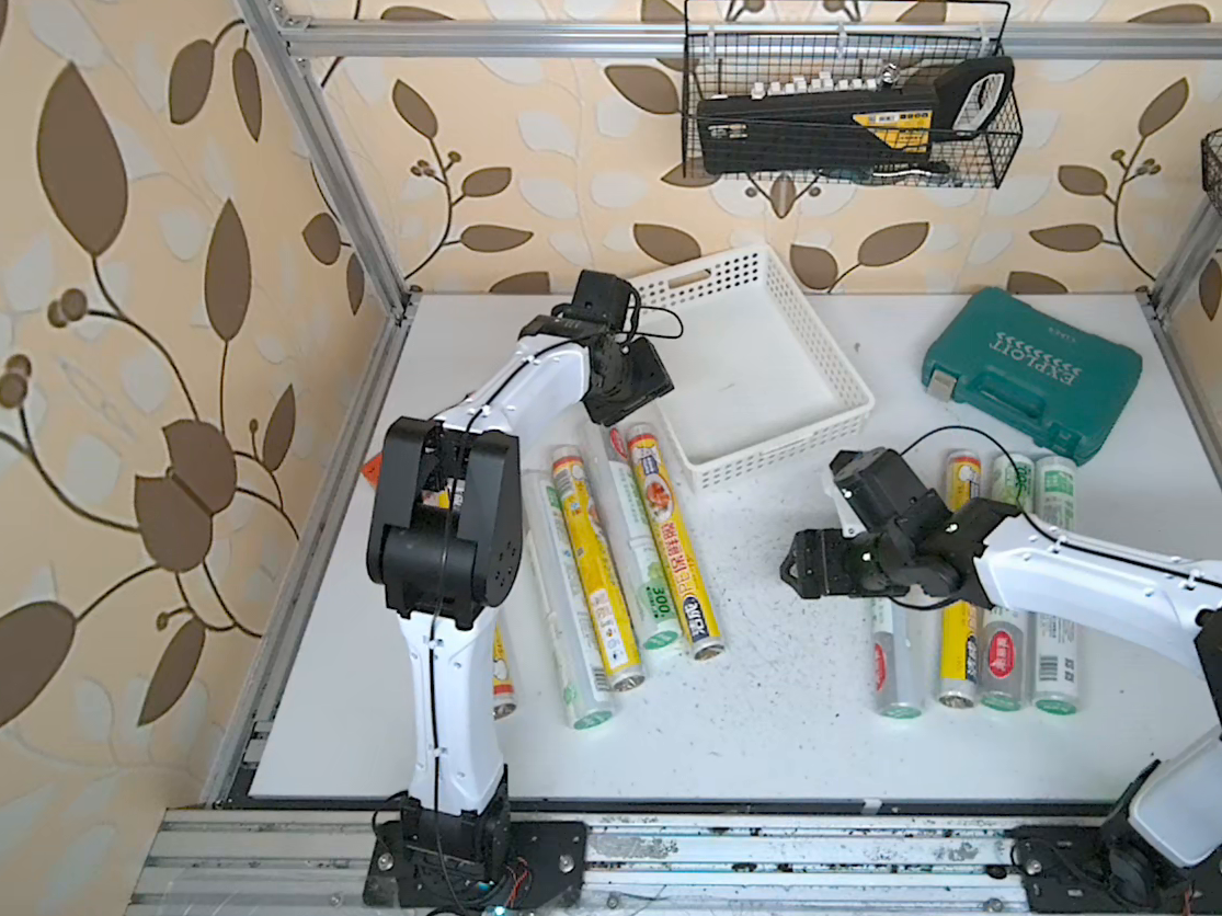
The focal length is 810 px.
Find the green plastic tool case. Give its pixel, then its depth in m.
(1035, 376), 1.073 m
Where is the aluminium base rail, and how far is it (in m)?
(193, 871), 0.759 m
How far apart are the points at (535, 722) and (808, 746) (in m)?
0.286
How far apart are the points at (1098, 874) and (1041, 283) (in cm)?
80.0
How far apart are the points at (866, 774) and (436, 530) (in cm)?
51.4
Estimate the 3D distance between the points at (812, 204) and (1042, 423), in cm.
42.6
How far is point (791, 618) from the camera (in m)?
0.912
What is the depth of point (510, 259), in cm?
120.7
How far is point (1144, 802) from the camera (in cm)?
63.7
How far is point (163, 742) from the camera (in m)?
0.766
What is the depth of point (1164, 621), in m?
0.496
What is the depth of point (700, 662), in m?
0.881
